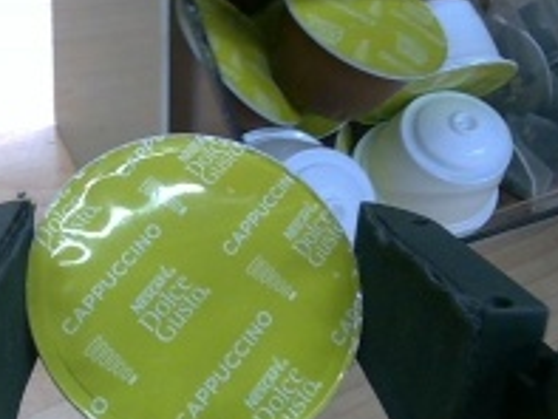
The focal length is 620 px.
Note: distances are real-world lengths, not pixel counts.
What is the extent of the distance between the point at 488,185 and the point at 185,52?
0.378 ft

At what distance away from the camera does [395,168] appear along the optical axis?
0.22 meters

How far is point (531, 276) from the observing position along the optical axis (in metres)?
0.29

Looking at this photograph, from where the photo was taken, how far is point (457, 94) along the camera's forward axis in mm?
224

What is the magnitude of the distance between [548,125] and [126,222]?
0.657 ft

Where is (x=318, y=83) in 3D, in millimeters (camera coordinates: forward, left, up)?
(190, -10, 37)

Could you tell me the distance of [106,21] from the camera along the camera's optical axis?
0.641ft

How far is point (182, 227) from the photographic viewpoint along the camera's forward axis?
9.0 centimetres

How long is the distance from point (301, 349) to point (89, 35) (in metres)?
0.16

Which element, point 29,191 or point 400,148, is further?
point 29,191

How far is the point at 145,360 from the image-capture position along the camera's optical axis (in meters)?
0.08

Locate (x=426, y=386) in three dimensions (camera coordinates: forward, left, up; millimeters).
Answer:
(84, -19, -23)

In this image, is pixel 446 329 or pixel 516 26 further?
pixel 516 26

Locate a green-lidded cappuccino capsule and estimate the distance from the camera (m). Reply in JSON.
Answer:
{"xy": [194, 298], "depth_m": 0.086}

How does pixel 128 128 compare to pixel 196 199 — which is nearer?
pixel 196 199

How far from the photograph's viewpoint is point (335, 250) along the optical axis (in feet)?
0.32

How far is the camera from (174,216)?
0.297 feet

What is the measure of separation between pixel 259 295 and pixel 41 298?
0.03m
